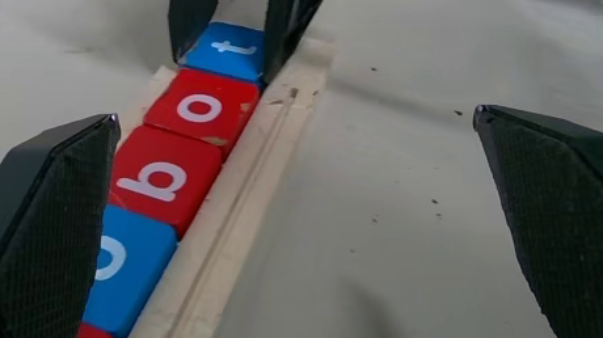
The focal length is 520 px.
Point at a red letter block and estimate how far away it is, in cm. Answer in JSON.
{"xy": [205, 106], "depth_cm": 17.2}
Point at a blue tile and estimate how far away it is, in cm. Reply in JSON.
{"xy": [138, 244], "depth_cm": 13.3}
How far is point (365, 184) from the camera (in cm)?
15.9
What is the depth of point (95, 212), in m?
0.089
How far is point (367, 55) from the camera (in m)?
0.208
